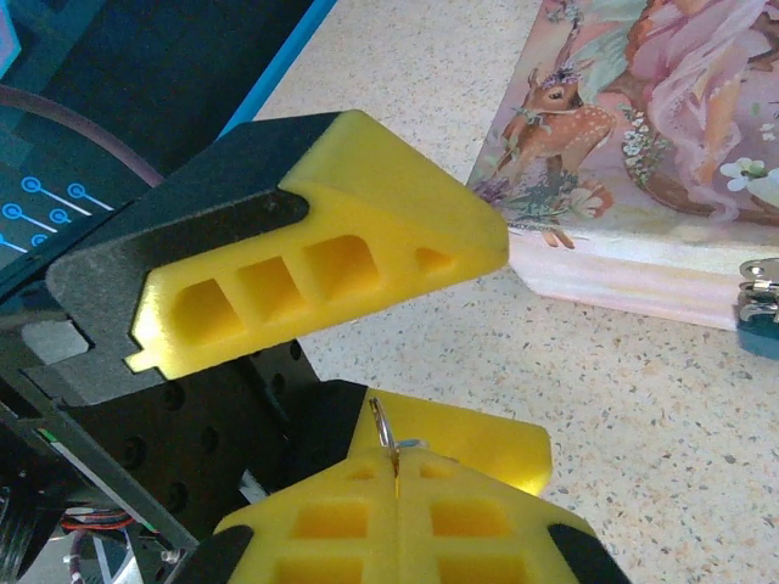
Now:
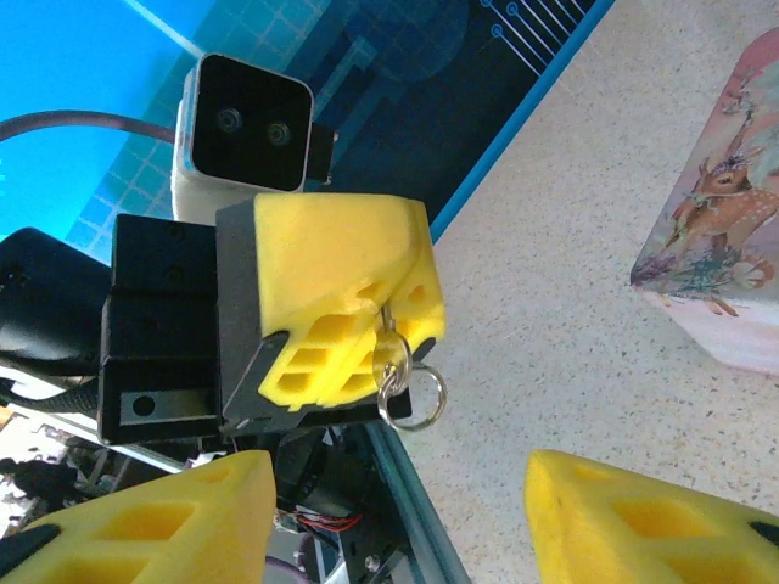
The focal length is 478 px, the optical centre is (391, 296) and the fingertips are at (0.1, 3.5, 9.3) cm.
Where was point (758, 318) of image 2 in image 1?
[591, 250]
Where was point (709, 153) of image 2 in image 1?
[537, 64]
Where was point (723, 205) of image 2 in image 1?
[556, 123]
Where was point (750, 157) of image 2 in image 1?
[580, 70]
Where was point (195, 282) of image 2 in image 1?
out of view
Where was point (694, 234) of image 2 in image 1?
[527, 155]
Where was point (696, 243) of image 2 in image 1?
[530, 166]
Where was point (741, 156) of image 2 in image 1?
[571, 69]
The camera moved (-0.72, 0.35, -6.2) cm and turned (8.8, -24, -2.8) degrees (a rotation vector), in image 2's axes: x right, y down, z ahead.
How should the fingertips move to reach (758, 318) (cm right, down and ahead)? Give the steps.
Match in image 1: (591, 250)
Lens distortion: small
Without the rotation = (591, 250) rotated by (-8.8, 24, 2.8) degrees = (899, 341)
Shift in x = 899 − 758 = 141 px
Pixels from centre = 899 − 391 = 508 px
Depth = (focal length × move right − pixels from centre × move ahead) / shift = (478 × (-0.72) − 508 × (-6.2)) / 141 = (-344.16 − (-3149.6)) / 141 = 2805.44 / 141 = 19.9 cm
Right of the camera ≈ 15.5 cm
Down from the camera ≈ 0.9 cm
Offset = (right, down, depth) − fingertips = (15.5, 0.9, 19.9) − (0.1, 3.5, 9.3) = (15.4, -2.6, 10.6) cm
Would closing now pinch that exact spot? no
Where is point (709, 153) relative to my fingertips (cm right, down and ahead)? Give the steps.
Match in image 1: (537, 64)
Lens distortion: small
Without the rotation = (537, 64) rotated by (-8.8, 24, 2.8) degrees = (798, 117)
Shift in x = 798 − 709 = 89 px
Pixels from centre = 798 − 391 = 407 px
Depth = (focal length × move right − pixels from centre × move ahead) / shift = (478 × (-0.72) − 407 × (-6.2)) / 89 = (-344.16 − (-2523.4)) / 89 = 2179.24 / 89 = 24.5 cm
Right of the camera ≈ 16.5 cm
Down from the camera ≈ -7.4 cm
Offset = (right, down, depth) − fingertips = (16.5, -7.4, 24.5) − (0.1, 3.5, 9.3) = (16.4, -10.9, 15.2) cm
Would closing now pinch that exact spot? no
